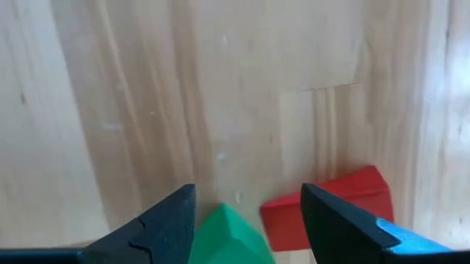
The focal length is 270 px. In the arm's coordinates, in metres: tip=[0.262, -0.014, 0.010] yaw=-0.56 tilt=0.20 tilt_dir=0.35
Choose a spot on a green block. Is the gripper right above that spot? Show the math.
Green block: pixel (230, 252)
Going straight down, the gripper lands at: (241, 175)
Gap right in the picture ≈ -0.010 m
Gap up in the picture ≈ -0.024 m
Picture right, in the arm's axes = (cos(yaw), sin(yaw)) = (cos(-0.56), sin(-0.56)) = (0.847, -0.531)
Picture up, in the arm's axes = (-sin(yaw), cos(yaw)) = (0.531, 0.847)
Move = gap right × picture right + gap up × picture up = -0.010 × (0.847, -0.531) + (-0.024) × (0.531, 0.847) = (-0.021, -0.015) m
Target = tip + move = (0.262, -0.014) + (-0.021, -0.015) = (0.241, -0.029) m
Length of the move = √((-0.021)² + (-0.015)²) = 0.026 m
Lined up (within 0.02 m)? 0.026 ≥ 0.02, so no
